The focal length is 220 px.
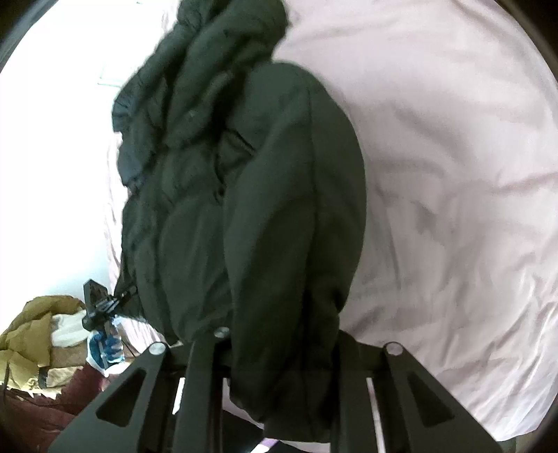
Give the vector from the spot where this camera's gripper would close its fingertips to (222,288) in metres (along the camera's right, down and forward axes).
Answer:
(-0.052, 0.012, 0.065)

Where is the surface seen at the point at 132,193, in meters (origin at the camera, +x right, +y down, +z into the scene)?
(-0.308, -0.090, 0.384)

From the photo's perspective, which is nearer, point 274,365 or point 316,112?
point 274,365

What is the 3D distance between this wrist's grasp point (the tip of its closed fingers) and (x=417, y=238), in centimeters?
10.9

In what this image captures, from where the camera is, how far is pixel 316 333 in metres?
0.079

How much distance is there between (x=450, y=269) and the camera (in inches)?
4.79

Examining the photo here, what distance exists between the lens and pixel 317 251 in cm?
9.4

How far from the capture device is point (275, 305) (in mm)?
81

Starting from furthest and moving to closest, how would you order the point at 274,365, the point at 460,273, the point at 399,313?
the point at 399,313 → the point at 460,273 → the point at 274,365

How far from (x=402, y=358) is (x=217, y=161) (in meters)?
0.209

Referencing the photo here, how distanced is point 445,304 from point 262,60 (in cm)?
30.0

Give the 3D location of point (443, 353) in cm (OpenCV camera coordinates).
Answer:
(14.0, 10.0, 12.2)

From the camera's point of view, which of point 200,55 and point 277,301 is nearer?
point 277,301

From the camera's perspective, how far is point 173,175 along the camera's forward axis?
227mm

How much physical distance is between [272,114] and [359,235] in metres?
0.111

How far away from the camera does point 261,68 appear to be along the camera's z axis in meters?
0.159

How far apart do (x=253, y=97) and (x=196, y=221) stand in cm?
13.2

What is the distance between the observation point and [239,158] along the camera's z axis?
18.1 cm

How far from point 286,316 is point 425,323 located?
0.134 m

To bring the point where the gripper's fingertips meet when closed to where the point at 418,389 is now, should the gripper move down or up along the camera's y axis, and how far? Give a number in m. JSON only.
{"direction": "down", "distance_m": 0.019}

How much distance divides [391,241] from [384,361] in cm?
10.2

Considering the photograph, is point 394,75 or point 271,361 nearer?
point 271,361

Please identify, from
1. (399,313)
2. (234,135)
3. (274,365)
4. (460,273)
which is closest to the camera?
(274,365)

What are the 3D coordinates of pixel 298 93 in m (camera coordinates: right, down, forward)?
(0.016, -0.102, 0.132)

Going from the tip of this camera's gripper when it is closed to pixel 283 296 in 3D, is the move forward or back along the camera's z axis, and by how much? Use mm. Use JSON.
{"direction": "back", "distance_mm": 47}

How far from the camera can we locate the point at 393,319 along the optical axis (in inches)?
5.95

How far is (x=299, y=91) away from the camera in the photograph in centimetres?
13.3
